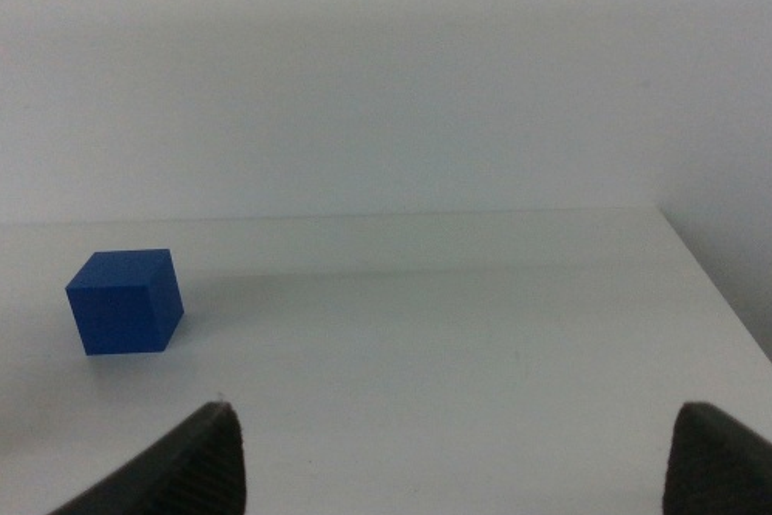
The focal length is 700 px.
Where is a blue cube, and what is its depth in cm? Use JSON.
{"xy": [126, 300], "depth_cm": 43.8}
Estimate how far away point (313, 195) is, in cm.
63.9
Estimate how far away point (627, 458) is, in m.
0.359
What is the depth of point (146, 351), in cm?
45.8
